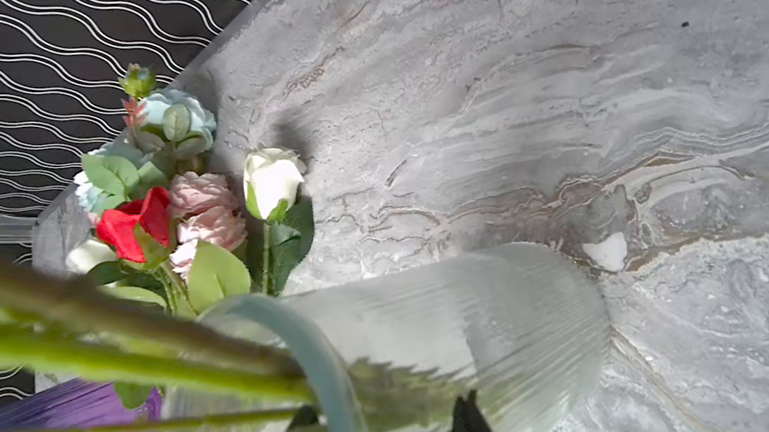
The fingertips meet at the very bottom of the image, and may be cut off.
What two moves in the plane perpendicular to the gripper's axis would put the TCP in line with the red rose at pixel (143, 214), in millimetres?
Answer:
Left by 186 mm / down by 88 mm.
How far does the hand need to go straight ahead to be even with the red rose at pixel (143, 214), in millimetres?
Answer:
234 mm.
